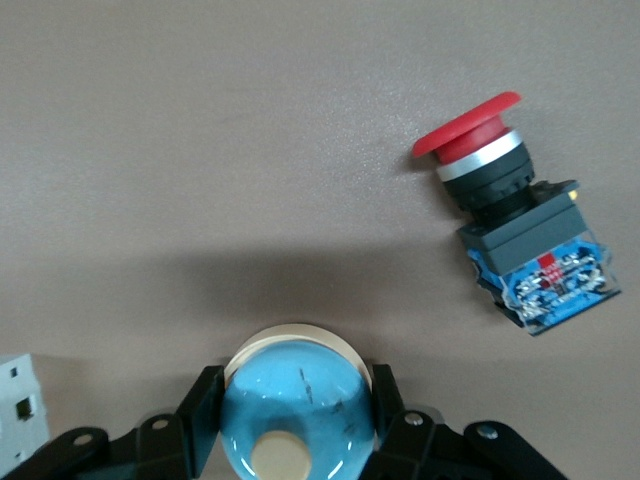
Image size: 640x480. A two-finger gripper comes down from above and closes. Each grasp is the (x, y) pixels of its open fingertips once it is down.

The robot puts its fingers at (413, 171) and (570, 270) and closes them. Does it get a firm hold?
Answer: No

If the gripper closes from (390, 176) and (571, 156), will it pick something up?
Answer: Yes

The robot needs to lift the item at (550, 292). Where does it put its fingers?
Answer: [[429, 252], [575, 172]]

